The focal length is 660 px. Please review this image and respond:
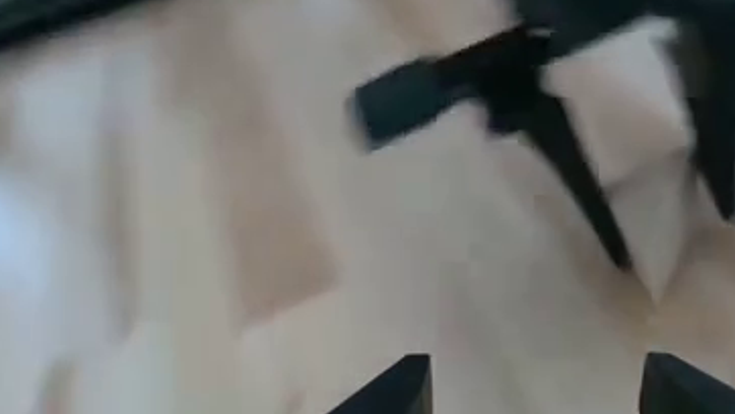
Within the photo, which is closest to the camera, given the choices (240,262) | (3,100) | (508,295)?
(508,295)

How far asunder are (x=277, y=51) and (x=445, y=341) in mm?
286

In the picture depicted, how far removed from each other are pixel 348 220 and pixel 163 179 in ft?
0.432

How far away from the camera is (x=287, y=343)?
28.0 centimetres

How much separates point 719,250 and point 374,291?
14.4cm

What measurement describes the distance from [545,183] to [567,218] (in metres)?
0.026

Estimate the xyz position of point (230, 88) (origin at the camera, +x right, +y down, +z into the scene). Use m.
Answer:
(-0.086, -0.076, 0.458)

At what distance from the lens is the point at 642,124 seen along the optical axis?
1.022 feet

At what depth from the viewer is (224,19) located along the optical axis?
1.780ft

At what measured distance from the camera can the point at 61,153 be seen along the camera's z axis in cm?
45.8

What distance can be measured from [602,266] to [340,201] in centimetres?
13.8

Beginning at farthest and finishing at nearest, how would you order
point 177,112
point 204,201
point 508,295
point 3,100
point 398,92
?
point 3,100 → point 177,112 → point 204,201 → point 508,295 → point 398,92

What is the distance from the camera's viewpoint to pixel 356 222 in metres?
0.323

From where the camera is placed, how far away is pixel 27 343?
33.2 centimetres

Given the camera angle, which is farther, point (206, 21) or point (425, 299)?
point (206, 21)

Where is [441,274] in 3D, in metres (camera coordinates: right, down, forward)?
(0.032, 0.029, 0.281)

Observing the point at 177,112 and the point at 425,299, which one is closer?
the point at 425,299

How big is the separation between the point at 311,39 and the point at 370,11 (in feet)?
0.154

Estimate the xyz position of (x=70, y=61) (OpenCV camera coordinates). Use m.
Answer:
(-0.225, -0.110, 0.564)

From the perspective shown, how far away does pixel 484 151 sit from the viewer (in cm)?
33.3

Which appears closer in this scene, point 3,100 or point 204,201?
point 204,201

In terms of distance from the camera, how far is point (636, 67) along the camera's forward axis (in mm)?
346

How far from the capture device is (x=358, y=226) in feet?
1.049
